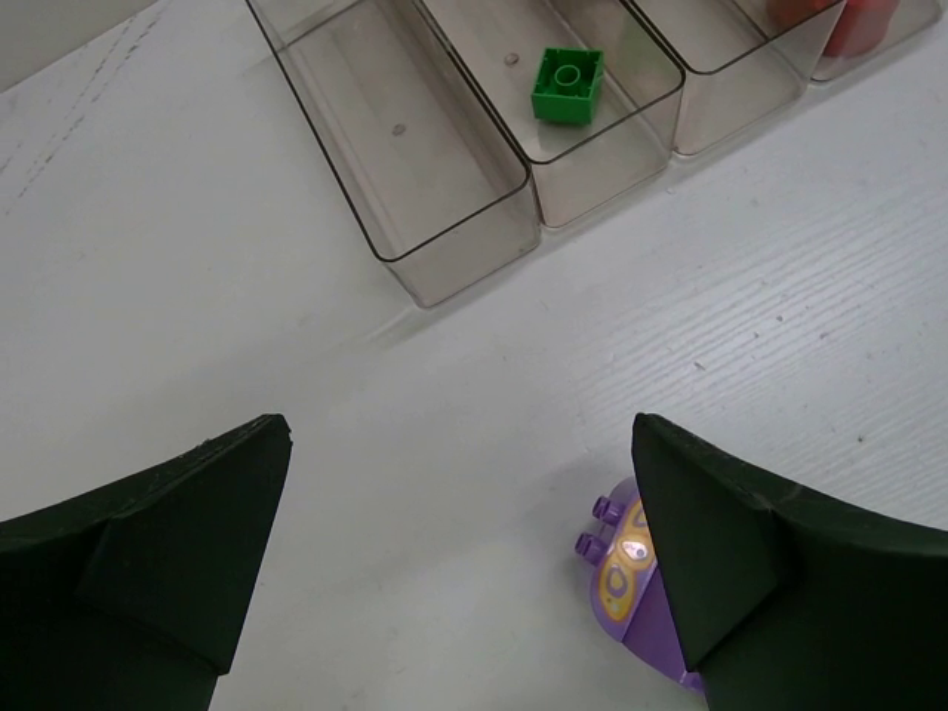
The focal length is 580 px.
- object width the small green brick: 35 millimeters
